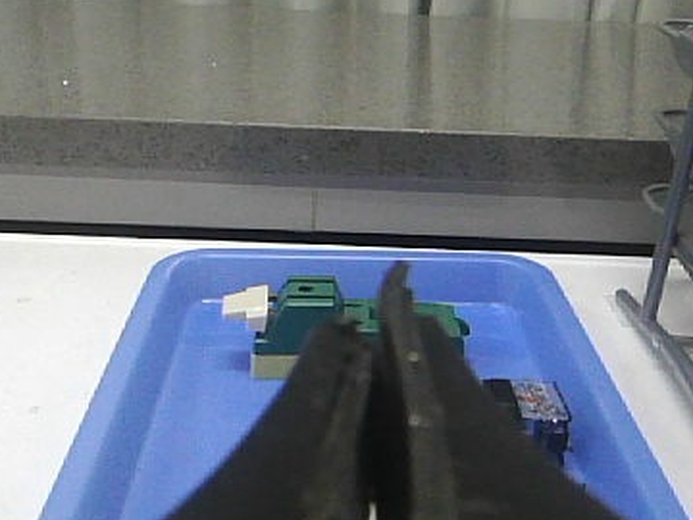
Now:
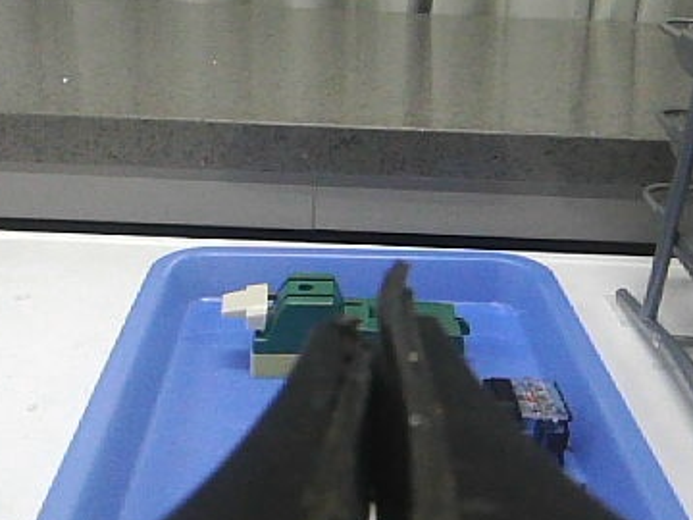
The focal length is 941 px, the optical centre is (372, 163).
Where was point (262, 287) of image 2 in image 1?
[263, 289]
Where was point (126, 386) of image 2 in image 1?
[126, 387]
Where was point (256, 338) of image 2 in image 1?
[257, 339]
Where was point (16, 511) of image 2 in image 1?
[17, 512]
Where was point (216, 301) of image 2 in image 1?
[217, 303]
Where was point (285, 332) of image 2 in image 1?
[285, 333]
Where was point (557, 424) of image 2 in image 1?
[556, 425]
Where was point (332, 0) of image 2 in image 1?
[332, 2]
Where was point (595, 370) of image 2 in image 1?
[595, 371]
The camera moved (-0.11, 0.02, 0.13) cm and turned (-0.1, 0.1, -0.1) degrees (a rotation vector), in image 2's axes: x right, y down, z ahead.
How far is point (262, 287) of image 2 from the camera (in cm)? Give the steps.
Same point in image 1: (263, 289)
Lens distortion: small
Without the rotation = (263, 289) rotated by (0.1, -0.1, 0.1) degrees = (261, 287)
Shift in x = 261 − 262 = -1 px, too small to triangulate
Depth by eye ≈ 54.8 cm
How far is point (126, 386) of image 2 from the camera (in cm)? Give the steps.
Same point in image 1: (126, 387)
Lens distortion: small
Without the rotation = (126, 387) rotated by (0.1, -0.1, 0.1) degrees = (124, 385)
Shift in x = 124 − 126 = -2 px, too small to triangulate
Depth by eye ≈ 47.7 cm
